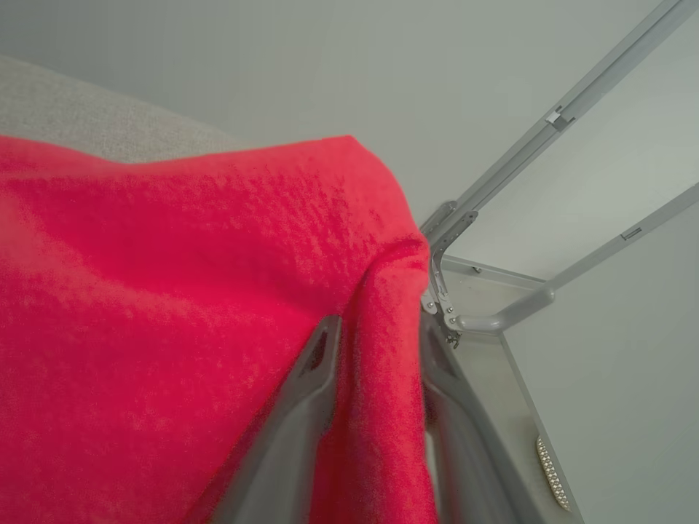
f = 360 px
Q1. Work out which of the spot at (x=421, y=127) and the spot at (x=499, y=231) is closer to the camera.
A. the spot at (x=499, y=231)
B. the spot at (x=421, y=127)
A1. B

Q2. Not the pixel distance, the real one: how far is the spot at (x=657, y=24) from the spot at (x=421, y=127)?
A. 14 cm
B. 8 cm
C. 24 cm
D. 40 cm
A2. D

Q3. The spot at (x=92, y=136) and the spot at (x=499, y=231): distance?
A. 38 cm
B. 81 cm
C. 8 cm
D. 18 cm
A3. B

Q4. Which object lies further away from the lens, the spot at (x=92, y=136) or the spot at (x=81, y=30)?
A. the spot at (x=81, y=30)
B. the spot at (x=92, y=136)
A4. A

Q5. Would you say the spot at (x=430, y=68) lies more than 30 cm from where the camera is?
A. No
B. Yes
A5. B

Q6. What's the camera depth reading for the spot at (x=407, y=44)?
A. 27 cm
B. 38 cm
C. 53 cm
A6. C

